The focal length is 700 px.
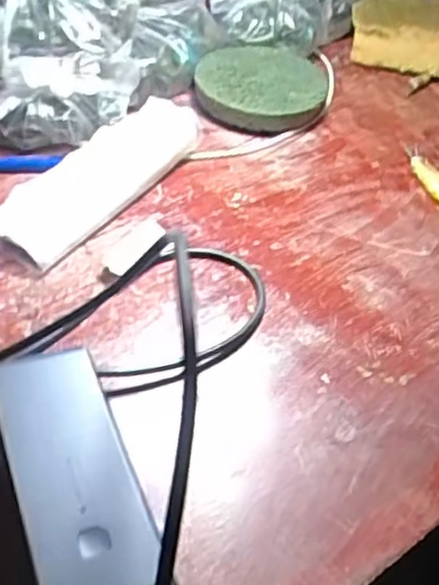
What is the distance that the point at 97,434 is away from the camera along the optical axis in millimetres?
287

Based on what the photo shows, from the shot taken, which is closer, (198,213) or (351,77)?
(198,213)

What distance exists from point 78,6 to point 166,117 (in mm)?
99

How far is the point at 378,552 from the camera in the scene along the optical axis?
0.320m

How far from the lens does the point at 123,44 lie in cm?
53.0

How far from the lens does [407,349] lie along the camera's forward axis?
1.365 ft

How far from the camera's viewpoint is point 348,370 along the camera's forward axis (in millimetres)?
399

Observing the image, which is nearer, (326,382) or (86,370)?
(86,370)

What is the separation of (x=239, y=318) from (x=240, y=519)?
13.2cm

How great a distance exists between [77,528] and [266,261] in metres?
0.247

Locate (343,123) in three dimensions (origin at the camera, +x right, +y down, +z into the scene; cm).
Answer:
(10.5, -14.3, 60.6)

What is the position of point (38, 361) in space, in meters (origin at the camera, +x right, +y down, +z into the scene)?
(-0.081, 0.031, 0.312)

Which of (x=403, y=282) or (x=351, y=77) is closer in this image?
(x=403, y=282)

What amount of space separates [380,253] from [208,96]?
0.634ft

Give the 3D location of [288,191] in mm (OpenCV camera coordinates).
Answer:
(51, -74, 525)

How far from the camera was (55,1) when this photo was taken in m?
0.506

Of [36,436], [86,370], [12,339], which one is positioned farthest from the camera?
[12,339]

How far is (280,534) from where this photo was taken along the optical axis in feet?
1.049

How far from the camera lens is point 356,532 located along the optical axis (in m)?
0.326

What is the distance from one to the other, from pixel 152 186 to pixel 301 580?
29.3 centimetres

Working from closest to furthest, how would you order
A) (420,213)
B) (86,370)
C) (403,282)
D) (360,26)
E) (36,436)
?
(36,436), (86,370), (403,282), (420,213), (360,26)

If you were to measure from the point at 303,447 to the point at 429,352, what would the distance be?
0.356 feet

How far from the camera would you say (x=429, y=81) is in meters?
0.662
